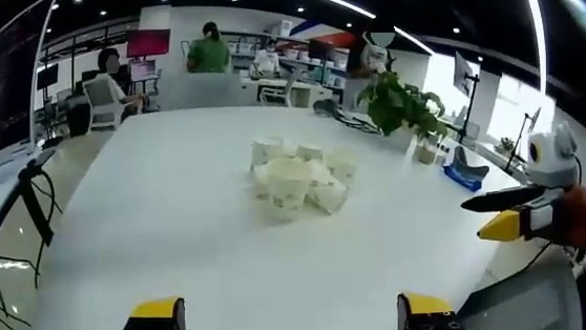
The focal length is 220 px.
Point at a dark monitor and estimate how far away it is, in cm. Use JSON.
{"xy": [144, 43], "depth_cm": 172.9}
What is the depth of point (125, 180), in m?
0.396
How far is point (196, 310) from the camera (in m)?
0.209
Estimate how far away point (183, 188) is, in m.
0.402
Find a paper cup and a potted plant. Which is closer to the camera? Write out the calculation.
Paper cup: pixel (289, 174), depth ≈ 34.4 cm
Potted plant: pixel (405, 111), depth ≈ 70.5 cm
Compare the depths: 34.4 < 70.5
Closer: paper cup
